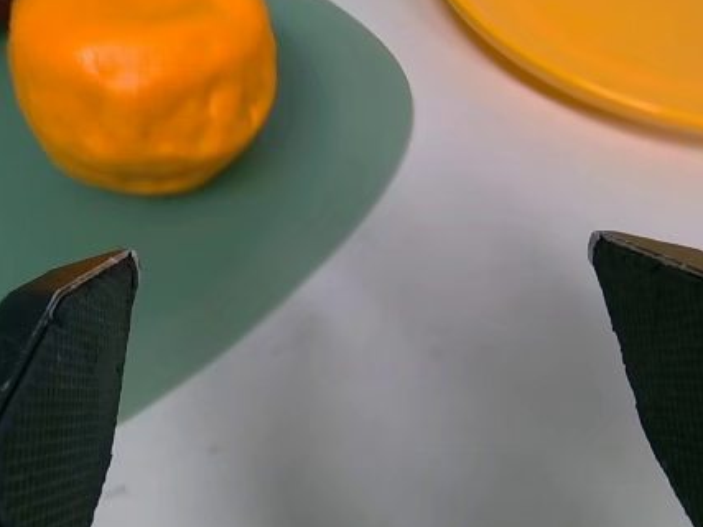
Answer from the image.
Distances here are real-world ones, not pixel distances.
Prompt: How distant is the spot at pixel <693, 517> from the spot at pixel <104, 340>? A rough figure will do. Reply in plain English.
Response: My estimate is 8 cm.

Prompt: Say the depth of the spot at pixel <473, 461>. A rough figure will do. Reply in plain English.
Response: It's about 15 cm away.

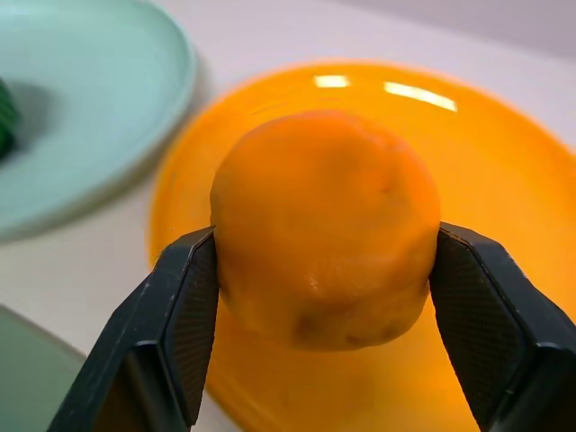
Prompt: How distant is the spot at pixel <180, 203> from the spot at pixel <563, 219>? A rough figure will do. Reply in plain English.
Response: My estimate is 18 cm.

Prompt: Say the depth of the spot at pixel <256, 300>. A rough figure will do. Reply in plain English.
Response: It's about 8 cm away.

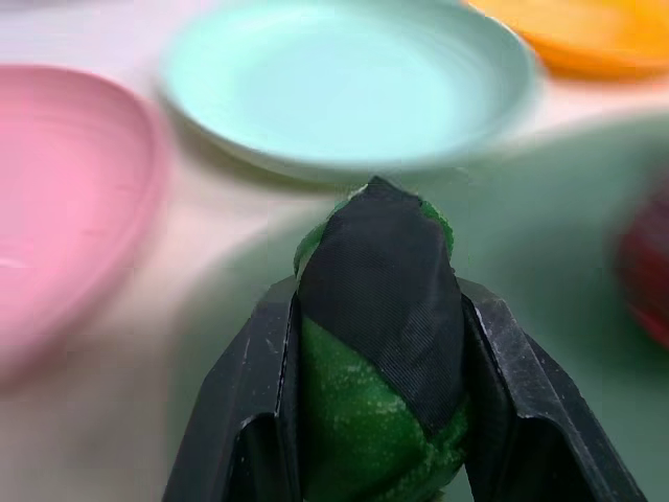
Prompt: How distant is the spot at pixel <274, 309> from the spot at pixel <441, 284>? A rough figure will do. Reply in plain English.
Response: My estimate is 3 cm.

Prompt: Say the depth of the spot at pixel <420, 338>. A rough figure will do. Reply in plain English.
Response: It's about 6 cm away.

